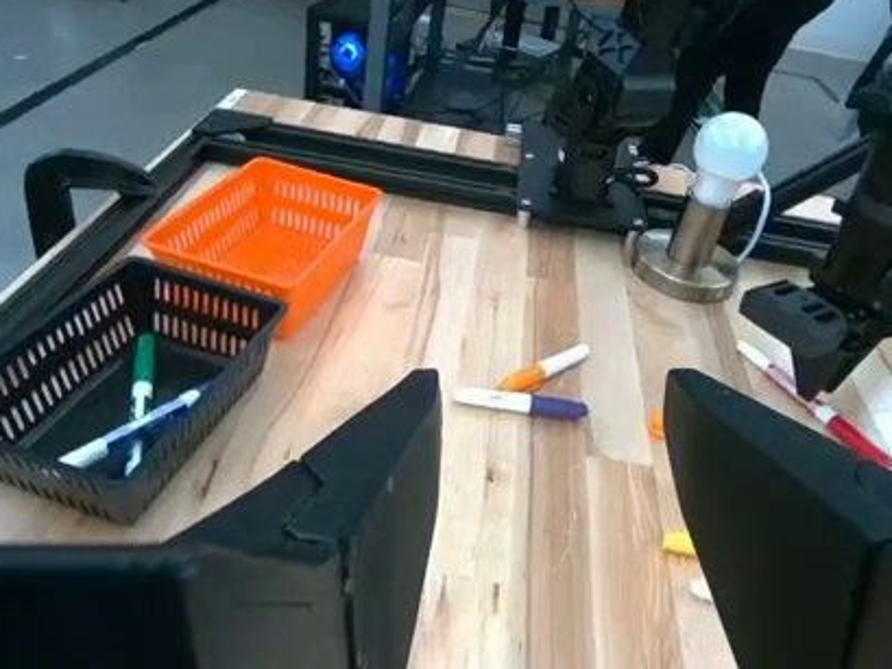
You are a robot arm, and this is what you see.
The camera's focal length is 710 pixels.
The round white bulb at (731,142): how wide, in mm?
Approx. 54 millimeters.
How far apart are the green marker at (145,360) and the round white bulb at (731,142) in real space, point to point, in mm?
Approx. 451 millimeters.
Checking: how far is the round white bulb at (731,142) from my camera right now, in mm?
Approx. 558 millimeters.
